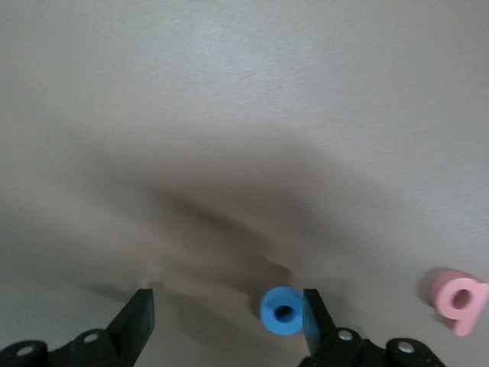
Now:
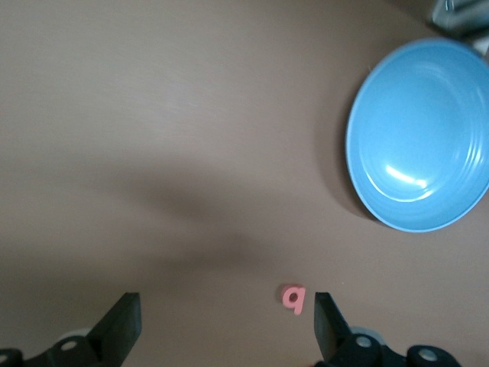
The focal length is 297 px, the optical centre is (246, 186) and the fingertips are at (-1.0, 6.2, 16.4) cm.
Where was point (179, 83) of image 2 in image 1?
out of view
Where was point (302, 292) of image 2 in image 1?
[483, 291]
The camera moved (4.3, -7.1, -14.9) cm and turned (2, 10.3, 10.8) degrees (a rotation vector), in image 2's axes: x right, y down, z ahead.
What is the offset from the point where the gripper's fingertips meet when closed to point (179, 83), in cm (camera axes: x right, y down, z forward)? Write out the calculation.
In image 1: out of view, so can't triangulate
Depth ≈ 27.2 cm
Right of the camera = (x − centre x) × depth ÷ focal length = (179 − 246) × 27.2 ÷ 297 = -6.1 cm
Down from the camera = (y − centre y) × depth ÷ focal length = (83 − 186) × 27.2 ÷ 297 = -9.4 cm
From the fingertips = (right, down, depth) − fingertips = (-6.1, -9.4, 27.2) − (-1.0, 6.2, 16.4) = (-5.1, -15.6, 10.8) cm
Is that point where the fingertips would close? no
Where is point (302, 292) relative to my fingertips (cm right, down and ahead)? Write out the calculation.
In image 1: (483, 291)
Lens distortion: small
Corrected for the turn = (483, 291) rotated by (-2, -10.3, -10.8) degrees = (422, 253)
Parallax in x = 422 − 302 = 120 px
Pixels from centre = 422 − 246 = 176 px
Depth = (focal length × move right − pixels from centre × move ahead) ÷ parallax = (297 × 4.3 − 176 × (-14.9)) ÷ 120 = (1277.1 − (-2622.4)) ÷ 120 = 3899.5 ÷ 120 = 32.5 cm
Right of the camera = (x − centre x) × depth ÷ focal length = (302 − 246) × 32.5 ÷ 297 = 6.1 cm
Down from the camera = (y − centre y) × depth ÷ focal length = (292 − 186) × 32.5 ÷ 297 = 11.6 cm
From the fingertips = (right, down, depth) − fingertips = (6.1, 11.6, 32.5) − (-1.0, 6.2, 16.4) = (7.1, 5.4, 16.1) cm
Is that point where the fingertips would close? no
